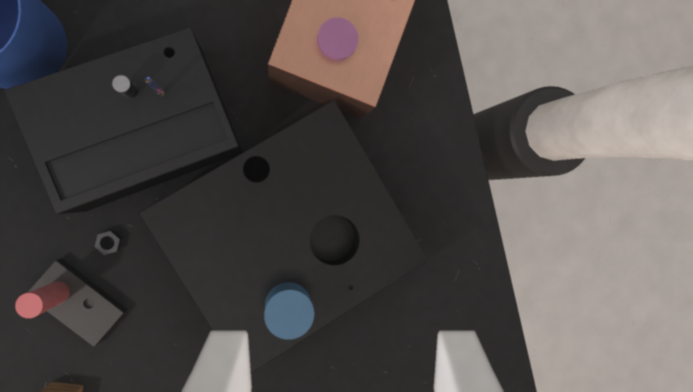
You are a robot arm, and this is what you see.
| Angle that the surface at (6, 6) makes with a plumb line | 90° |
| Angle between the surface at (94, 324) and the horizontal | 0° |
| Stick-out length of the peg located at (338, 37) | 7 mm |
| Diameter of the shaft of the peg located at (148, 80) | 4 mm |
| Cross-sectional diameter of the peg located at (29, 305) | 20 mm |
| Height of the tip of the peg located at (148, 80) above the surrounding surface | 48 mm |
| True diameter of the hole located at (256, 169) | 23 mm |
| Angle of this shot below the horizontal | 82° |
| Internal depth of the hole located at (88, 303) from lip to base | 4 mm |
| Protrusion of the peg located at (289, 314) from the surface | 35 mm |
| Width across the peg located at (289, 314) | 39 mm |
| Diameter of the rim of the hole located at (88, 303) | 9 mm |
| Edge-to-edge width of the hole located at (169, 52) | 9 mm |
